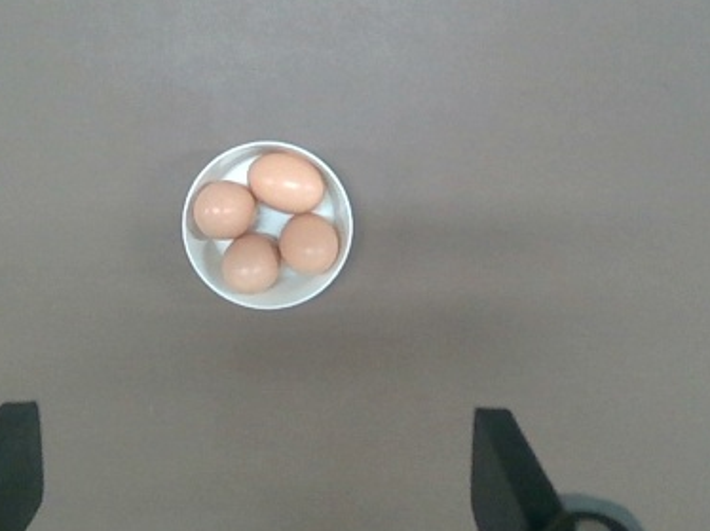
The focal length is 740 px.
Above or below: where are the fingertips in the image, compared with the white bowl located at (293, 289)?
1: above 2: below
2
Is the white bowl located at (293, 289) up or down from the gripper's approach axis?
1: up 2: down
2
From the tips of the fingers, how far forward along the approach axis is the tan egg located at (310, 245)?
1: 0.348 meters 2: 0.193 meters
1
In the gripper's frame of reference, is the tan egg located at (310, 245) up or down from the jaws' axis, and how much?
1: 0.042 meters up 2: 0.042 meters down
2
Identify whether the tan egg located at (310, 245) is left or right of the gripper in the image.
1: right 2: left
1
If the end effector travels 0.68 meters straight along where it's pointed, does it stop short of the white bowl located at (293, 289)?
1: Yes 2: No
2
